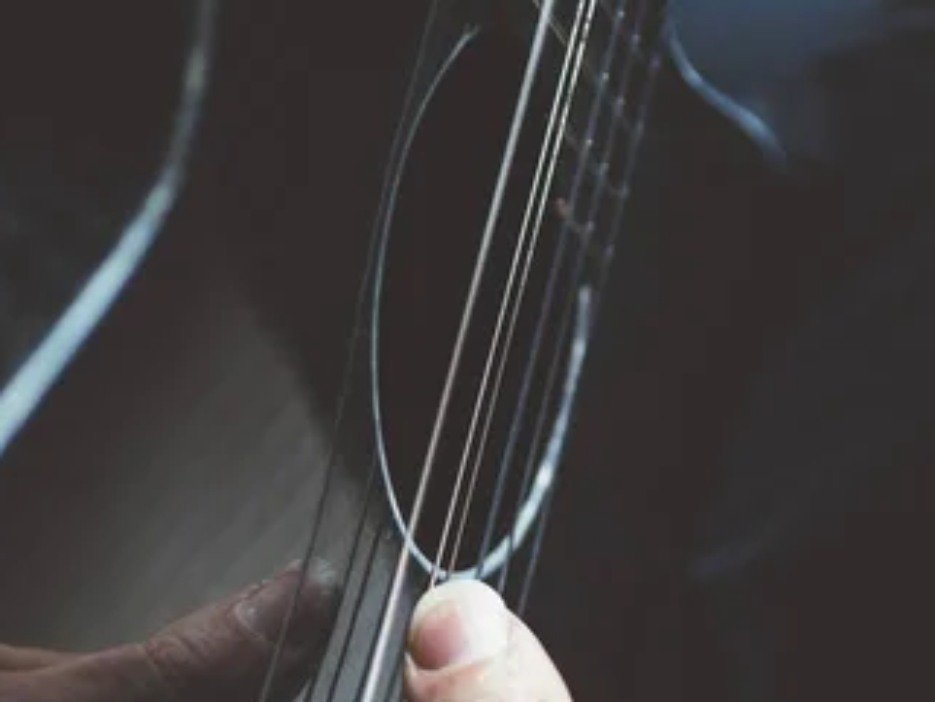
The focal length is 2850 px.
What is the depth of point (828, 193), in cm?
69.2
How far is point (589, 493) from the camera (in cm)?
61.8
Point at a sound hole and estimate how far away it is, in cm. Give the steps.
Location: (493, 336)
Edges: (464, 569), (482, 33)
Size in pixels = √((482 - 464)² + (569 - 33)²) = 536 px
True size ≈ 9.8 cm
Distance = focal length · true size / size in pixels = 2850 · 9.8 / 536 = 52.1 cm
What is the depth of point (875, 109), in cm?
70.5
